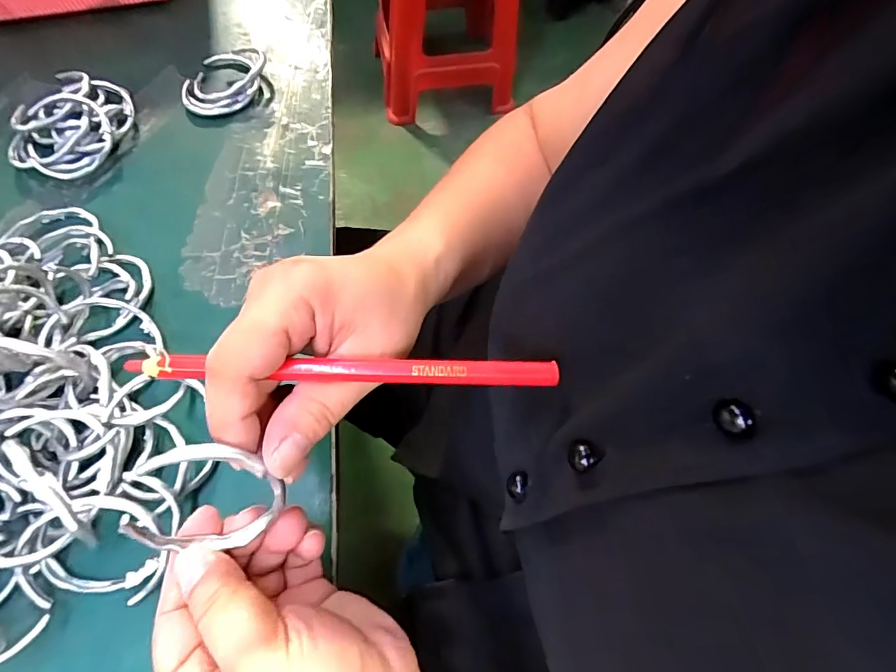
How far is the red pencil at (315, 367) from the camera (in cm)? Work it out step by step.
Opposite edges: (124, 367), (559, 375)
True span across the line of sight ≈ 16.6 cm
Span in pixels = sqrt((559 - 124)^2 + (375 - 367)^2) = 435 px
Focal length ≈ 480 px
Distance from the camera = focal length * true span / span in pixels = 480 * 16.6 / 435 = 18.3 cm
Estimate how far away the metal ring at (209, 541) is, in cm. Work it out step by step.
Opposite edges: (121, 526), (269, 525)
True span across the line of sight ≈ 5.6 cm
Span in pixels = sqrt((269 - 121)^2 + (526 - 525)^2) = 148 px
Distance from the camera = focal length * true span / span in pixels = 480 * 5.6 / 148 = 18.2 cm
